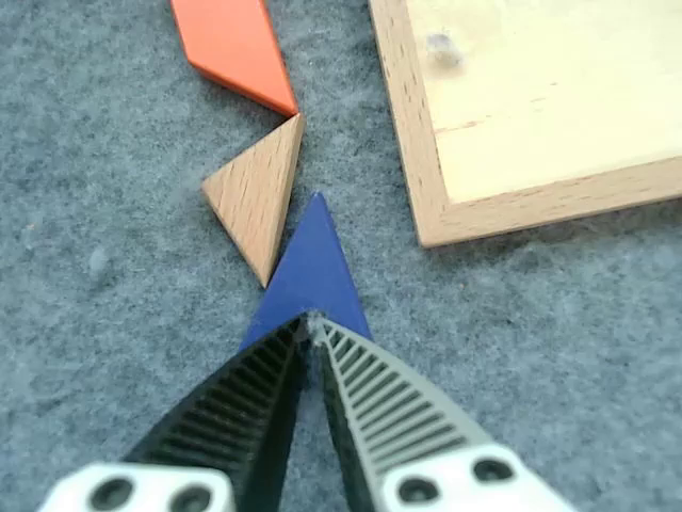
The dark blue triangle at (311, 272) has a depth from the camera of 128 mm.
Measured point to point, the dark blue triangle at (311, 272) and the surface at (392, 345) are 30 mm apart.
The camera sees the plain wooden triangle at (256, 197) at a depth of 131 mm.
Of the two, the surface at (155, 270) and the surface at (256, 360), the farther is the surface at (155, 270).
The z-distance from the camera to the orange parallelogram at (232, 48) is 134 mm.
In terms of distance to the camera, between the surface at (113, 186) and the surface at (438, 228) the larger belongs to the surface at (113, 186).
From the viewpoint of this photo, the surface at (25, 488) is 144 mm away.
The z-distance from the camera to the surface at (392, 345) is 133 mm.
